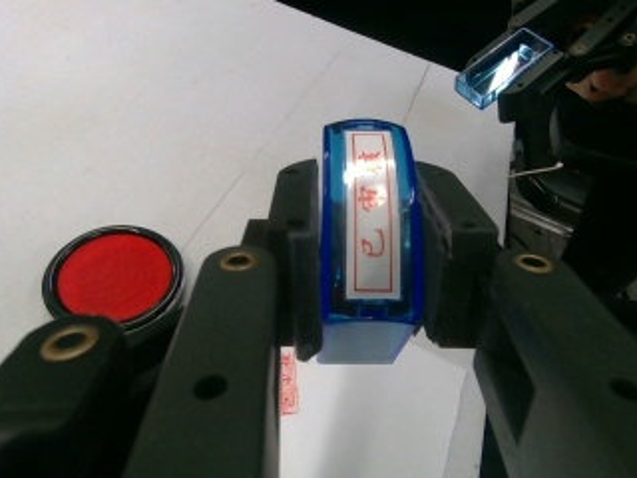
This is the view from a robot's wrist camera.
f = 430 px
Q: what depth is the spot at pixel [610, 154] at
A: About 30.1 cm.
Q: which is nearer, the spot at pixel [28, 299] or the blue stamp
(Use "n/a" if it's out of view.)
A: The blue stamp.
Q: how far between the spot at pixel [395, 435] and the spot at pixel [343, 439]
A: About 2.8 cm.
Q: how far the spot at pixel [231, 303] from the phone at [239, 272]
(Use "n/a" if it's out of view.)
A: n/a
